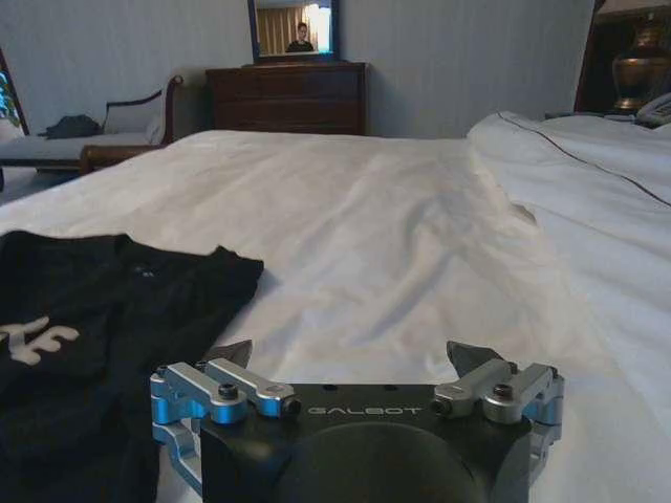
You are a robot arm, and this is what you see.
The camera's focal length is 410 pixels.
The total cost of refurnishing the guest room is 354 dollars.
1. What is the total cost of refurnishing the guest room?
The total cost is 354 dollars.
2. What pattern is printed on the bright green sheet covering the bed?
The sheet is white, not green.
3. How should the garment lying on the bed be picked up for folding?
Grip it gently by its edges.
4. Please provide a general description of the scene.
The photo shows a bedroom with a large bed covered in white bedding, on which a black T-shirt is laid out at the left. A wooden dresser with a mirror above it stands against the far wall, and a cushioned seat with a curved wooden arm is to its left. Part of a robotic gripper is visible at the bottom.
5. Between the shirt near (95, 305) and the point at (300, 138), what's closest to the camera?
The shirt near (95, 305)
